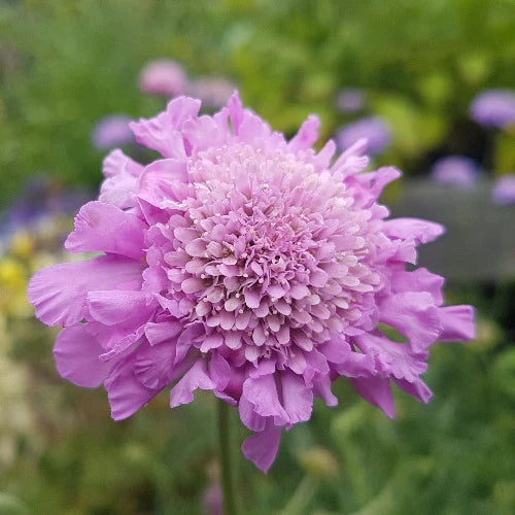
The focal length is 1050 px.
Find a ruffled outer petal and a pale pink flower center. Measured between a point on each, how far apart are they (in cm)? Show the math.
Ruffled outer petal: at (75, 290), depth ≈ 12.8 cm
Pale pink flower center: at (270, 251), depth ≈ 13.3 cm
Offset across the image ≈ 2.4 cm
Depth offset = 13.3 - 12.8 = 0.5 cm
Straight-line distance = √(offset across the image² + depth offset²) = √(2.4² + 0.5²) = 2.5 cm
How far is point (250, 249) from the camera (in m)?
0.132
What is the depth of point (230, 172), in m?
0.134
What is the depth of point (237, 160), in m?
0.137
